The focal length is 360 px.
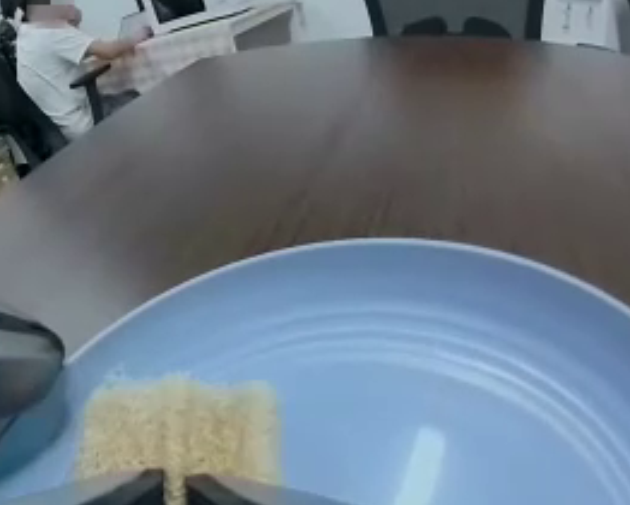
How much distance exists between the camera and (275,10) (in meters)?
2.042

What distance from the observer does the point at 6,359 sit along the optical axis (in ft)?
0.236

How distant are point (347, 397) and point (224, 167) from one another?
0.221m

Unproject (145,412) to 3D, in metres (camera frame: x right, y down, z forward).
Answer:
(-0.054, 0.054, 0.105)

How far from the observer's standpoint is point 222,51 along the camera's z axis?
1574mm

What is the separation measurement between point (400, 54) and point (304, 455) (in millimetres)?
539

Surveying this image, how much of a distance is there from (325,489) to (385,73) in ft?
1.476

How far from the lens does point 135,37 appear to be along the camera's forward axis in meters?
1.642

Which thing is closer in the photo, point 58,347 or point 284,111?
point 58,347

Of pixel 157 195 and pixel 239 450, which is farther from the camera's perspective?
pixel 157 195

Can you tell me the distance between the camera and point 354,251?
0.490ft

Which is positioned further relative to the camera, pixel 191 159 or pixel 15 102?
pixel 15 102

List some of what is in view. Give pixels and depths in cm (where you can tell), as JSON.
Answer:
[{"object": "sponge", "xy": [176, 429], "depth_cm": 10.5}, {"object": "plate", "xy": [525, 412]}]

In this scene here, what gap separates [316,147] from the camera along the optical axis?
30.3 cm

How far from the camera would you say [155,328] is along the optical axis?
128 millimetres

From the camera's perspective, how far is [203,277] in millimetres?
138

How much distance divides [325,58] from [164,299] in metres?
0.510

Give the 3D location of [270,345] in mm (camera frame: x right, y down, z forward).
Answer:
(-16, 37, 144)
